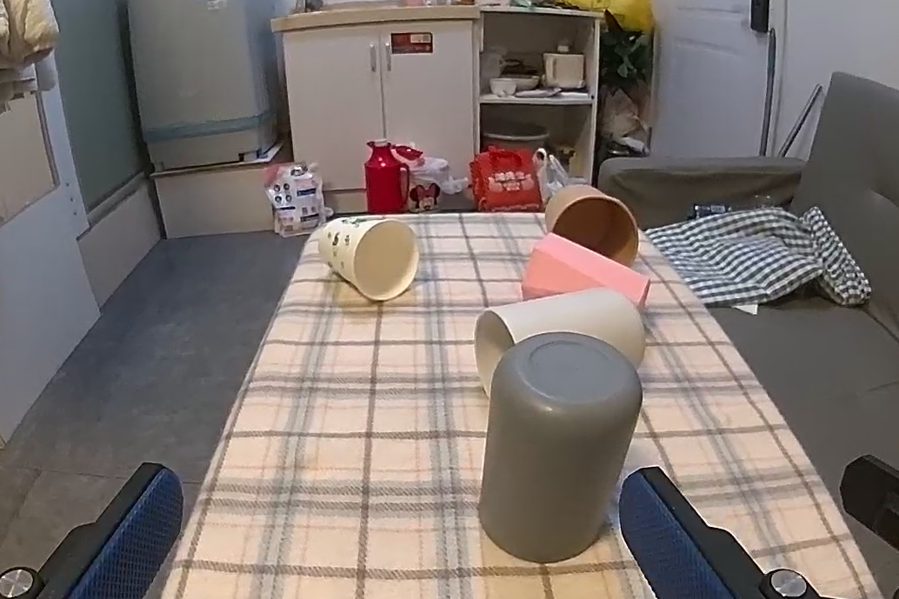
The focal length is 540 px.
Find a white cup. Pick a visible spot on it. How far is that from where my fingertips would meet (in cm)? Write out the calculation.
Where the fingertips would meet: at (397, 457), depth ≈ 13.1 cm
White cup: at (373, 254), depth ≈ 46.3 cm
Forward = object depth - fingertip depth = 46.3 - 13.1 = 33.2 cm
Right of the fingertips ≈ -2.1 cm
Down from the fingertips ≈ -9.0 cm
Total distance = √(forward² + right² + down²) = √(33.2² + (-2.1)² + (-9.0)²) = 34.5 cm
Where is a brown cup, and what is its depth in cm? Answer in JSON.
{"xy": [581, 215], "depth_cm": 49.9}
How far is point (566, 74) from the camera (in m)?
1.927
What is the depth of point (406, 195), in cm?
177.0
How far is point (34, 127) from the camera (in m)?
1.143
